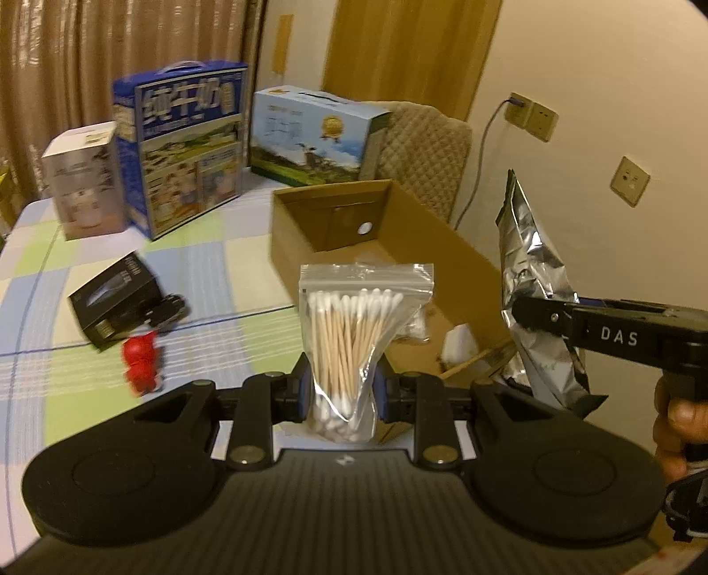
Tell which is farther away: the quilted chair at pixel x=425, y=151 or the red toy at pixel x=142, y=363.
The quilted chair lies farther out.
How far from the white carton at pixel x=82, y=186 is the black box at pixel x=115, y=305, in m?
Best guess: 0.261 m.
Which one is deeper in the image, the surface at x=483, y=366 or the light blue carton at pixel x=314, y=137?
The light blue carton at pixel x=314, y=137 lies farther out.
